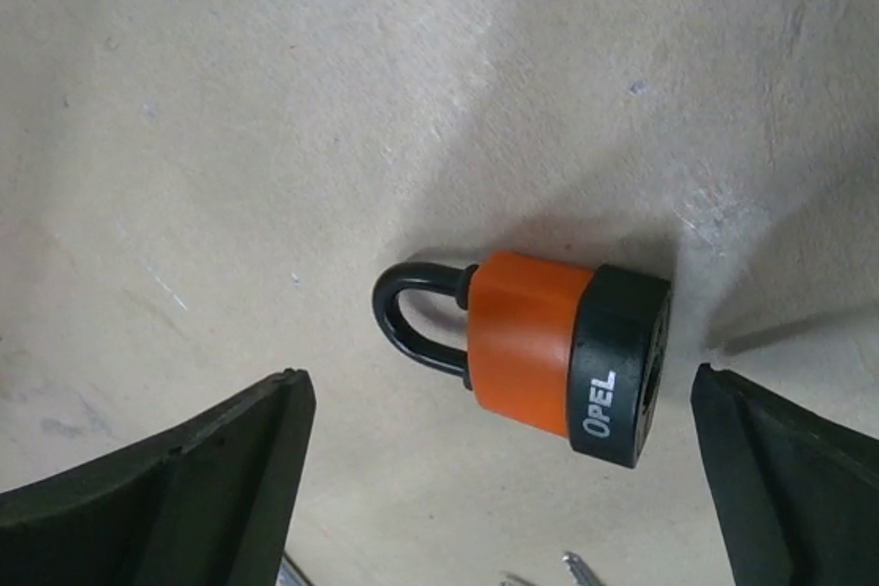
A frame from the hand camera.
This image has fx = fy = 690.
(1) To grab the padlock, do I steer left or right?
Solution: Right, judging by the image.
